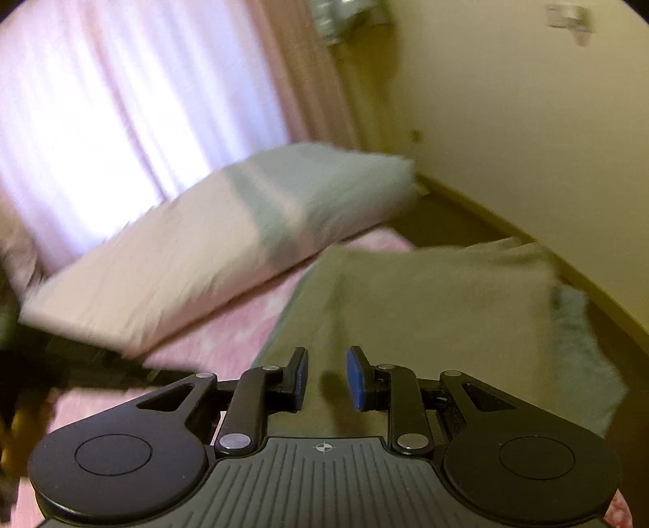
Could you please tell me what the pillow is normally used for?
Resting the head on

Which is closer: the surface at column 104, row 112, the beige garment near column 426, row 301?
The beige garment near column 426, row 301 is closest.

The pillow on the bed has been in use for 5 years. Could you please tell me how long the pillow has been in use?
The pillow has been in use for 5 years.

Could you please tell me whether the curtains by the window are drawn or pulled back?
Drawn

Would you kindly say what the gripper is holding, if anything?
Nothing

